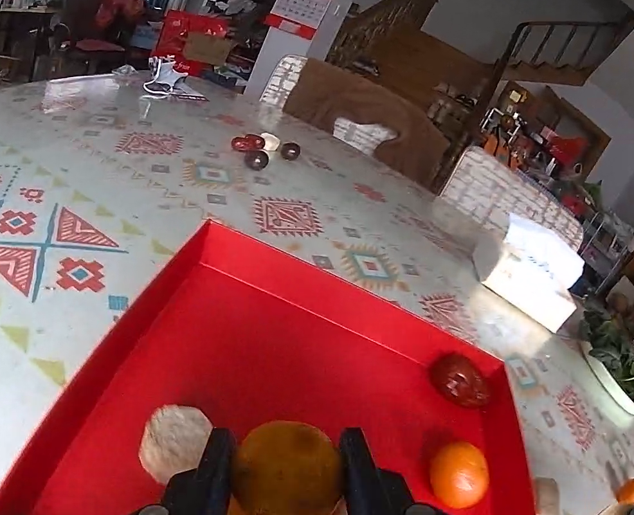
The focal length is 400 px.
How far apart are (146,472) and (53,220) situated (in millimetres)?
201

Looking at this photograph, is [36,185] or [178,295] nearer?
[178,295]

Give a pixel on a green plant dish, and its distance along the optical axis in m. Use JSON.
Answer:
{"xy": [617, 359], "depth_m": 0.431}

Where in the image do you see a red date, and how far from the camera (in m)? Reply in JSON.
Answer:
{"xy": [460, 380], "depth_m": 0.245}

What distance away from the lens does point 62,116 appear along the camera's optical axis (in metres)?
0.401

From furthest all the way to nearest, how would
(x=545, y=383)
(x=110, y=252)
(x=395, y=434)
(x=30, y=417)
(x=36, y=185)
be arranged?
(x=545, y=383) > (x=36, y=185) > (x=110, y=252) > (x=395, y=434) > (x=30, y=417)

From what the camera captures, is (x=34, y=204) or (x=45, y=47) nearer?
(x=34, y=204)

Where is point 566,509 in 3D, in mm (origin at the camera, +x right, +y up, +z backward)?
(204, -182, -217)

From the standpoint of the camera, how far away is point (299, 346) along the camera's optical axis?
0.237 meters

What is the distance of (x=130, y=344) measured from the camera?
176 mm

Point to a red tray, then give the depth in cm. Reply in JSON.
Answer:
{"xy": [186, 314], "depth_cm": 21.8}

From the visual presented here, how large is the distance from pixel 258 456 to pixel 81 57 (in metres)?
3.509

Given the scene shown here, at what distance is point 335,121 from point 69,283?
0.843 metres

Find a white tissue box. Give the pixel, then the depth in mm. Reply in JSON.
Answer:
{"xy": [534, 269], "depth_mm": 452}

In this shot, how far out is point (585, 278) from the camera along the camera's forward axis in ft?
11.218

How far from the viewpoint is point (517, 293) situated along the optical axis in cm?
46.1

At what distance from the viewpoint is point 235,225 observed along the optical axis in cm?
33.1

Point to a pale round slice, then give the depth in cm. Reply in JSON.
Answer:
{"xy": [173, 443], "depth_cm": 13.4}

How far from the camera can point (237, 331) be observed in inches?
8.88

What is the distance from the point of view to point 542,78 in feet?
12.837

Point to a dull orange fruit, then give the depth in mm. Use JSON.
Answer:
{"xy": [287, 475], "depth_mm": 93}

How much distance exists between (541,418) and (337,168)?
17.47 inches

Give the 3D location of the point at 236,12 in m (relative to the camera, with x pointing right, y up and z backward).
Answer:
(-0.536, 1.849, -2.485)
